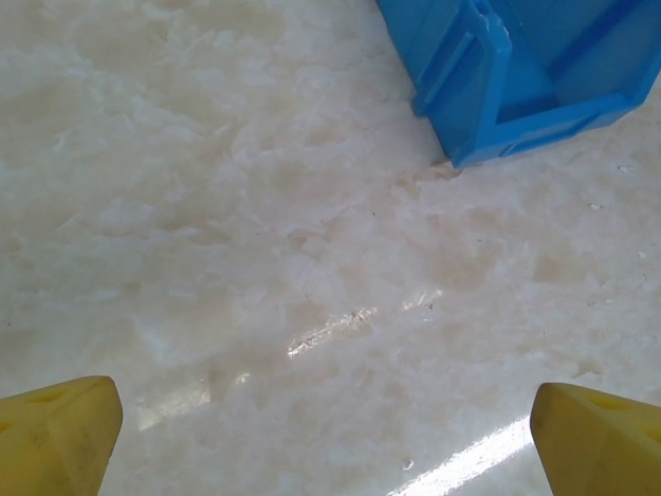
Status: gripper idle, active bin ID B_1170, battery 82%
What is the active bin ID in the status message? B_1170
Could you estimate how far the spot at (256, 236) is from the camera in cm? ~30.8 cm
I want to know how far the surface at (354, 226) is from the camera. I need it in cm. ~32.2 cm
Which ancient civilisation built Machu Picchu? The Inca
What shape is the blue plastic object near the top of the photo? It is an open-fronted bin with straight walls and angled side edges.
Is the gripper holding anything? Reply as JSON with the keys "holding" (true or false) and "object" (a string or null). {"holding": false, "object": null}
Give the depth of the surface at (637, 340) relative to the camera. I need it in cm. ~33.2 cm
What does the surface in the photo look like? Shiny, cream and white, marble-patterned
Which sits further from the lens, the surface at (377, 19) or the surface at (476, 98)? The surface at (377, 19)
